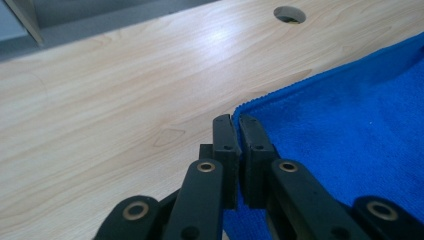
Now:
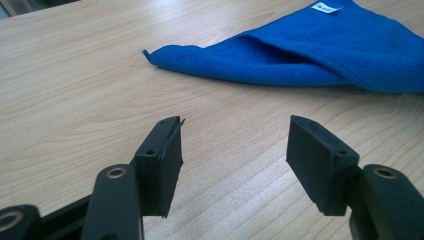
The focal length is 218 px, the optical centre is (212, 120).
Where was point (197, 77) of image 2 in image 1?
hidden
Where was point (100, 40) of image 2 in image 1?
[115, 102]
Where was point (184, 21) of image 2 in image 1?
[210, 77]
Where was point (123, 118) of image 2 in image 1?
hidden
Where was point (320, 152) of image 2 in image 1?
on the gripper
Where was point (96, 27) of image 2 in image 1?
[109, 81]
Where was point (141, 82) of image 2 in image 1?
[165, 173]
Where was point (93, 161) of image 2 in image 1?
out of view
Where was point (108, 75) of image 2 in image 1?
[126, 159]
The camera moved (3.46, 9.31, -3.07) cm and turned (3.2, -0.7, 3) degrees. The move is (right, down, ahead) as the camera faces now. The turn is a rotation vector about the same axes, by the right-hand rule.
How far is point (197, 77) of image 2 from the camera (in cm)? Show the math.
In image 1: hidden, so can't triangulate
Depth by eye ≈ 21.4 cm
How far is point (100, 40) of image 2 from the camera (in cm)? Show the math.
In image 1: (115, 102)
Lens distortion: small
With the camera's turn undone = (115, 102) rotated by (-3.2, 0.7, -3) degrees = (118, 119)
Shift in y = 119 - 40 = 79 px
Pixels from centre = 119 - 120 = -1 px
Depth = (focal length * move down - pixels from centre * move ahead) / shift = (218 * 9.31 - (-1) * (-3.07)) / 79 = (2029.58 - 3.07) / 79 = 2026.51 / 79 = 25.7 cm
